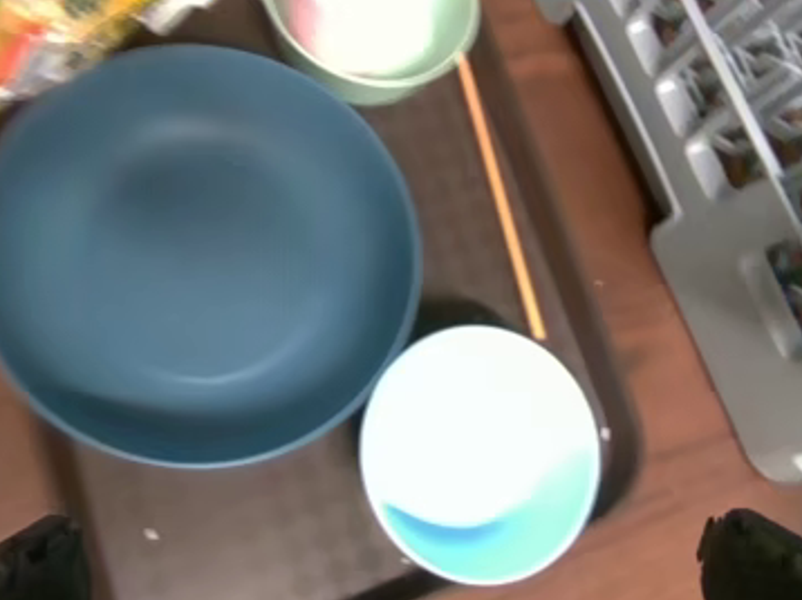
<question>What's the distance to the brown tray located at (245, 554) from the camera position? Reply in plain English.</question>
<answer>The scene depth at the brown tray is 35.3 cm.</answer>
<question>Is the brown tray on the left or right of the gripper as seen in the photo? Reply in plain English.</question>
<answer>To bring the tool in line with the brown tray, nudge it left.</answer>
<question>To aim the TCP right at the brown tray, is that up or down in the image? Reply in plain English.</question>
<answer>In the gripper's camera frame, the direction toward the brown tray is down.</answer>
